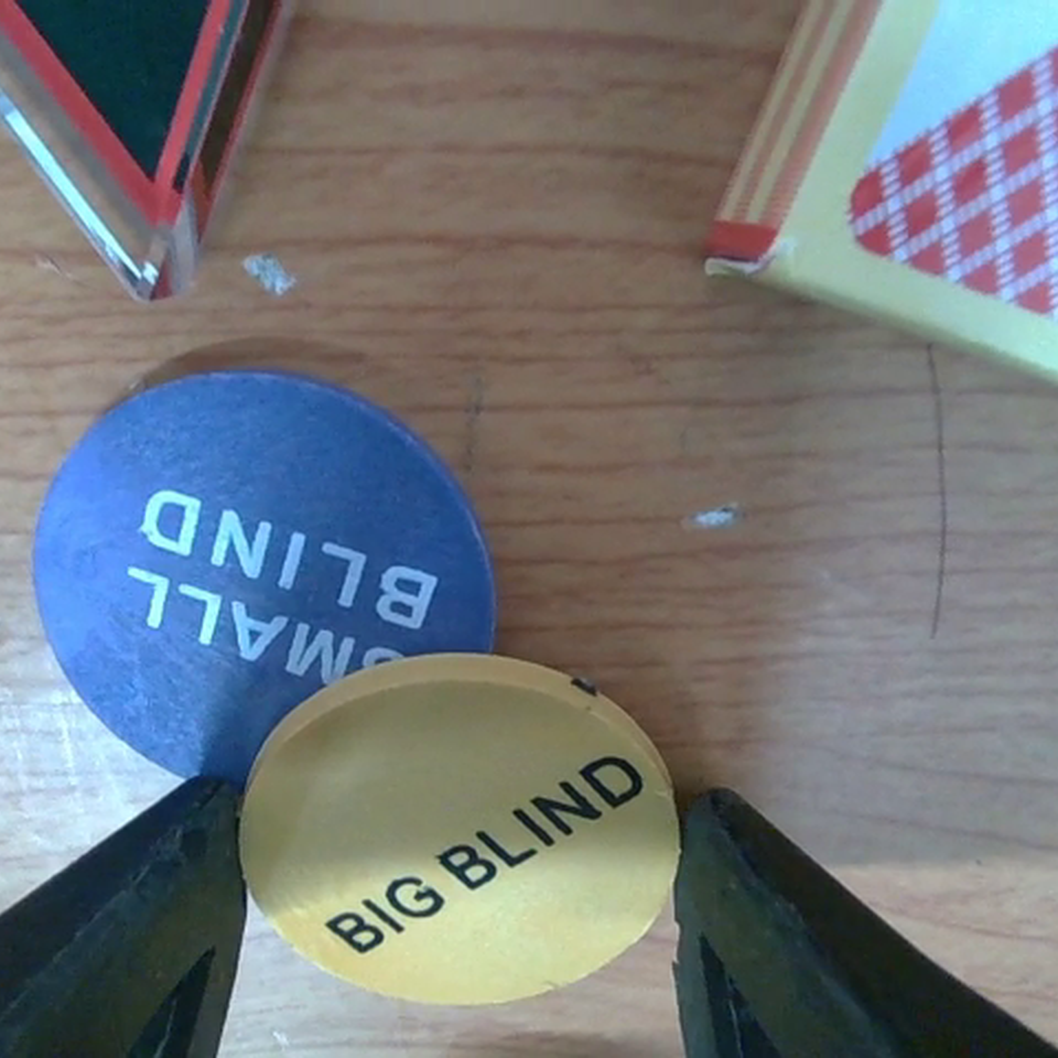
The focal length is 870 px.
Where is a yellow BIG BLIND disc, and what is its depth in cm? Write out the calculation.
Position in the image: (459, 834)
Edge pixels: (241, 829), (679, 829)
Size in pixels = 679 − 241 = 438 px
Physical size ≈ 4.6 cm
Depth = focal length × physical size ÷ size in pixels = 870 × 4.6 ÷ 438 = 9.1 cm
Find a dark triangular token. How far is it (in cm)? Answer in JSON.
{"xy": [128, 111], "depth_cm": 7.1}
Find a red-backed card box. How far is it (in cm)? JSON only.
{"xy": [1010, 177], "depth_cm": 5.4}
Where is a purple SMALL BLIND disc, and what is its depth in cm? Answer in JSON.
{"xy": [230, 563], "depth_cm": 8.5}
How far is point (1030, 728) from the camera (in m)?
0.089
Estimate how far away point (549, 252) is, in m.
0.076
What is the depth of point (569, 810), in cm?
8.8
